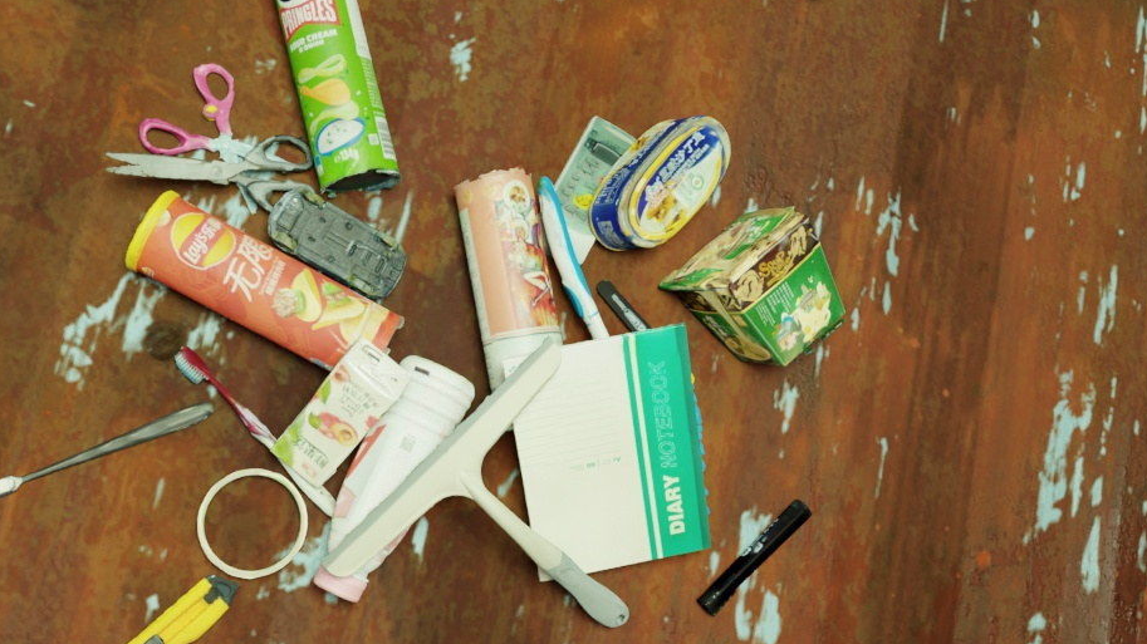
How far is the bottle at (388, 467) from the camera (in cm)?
93.0
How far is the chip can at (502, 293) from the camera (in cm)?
97.8
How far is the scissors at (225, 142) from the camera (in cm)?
96.7
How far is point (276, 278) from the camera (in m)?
0.89
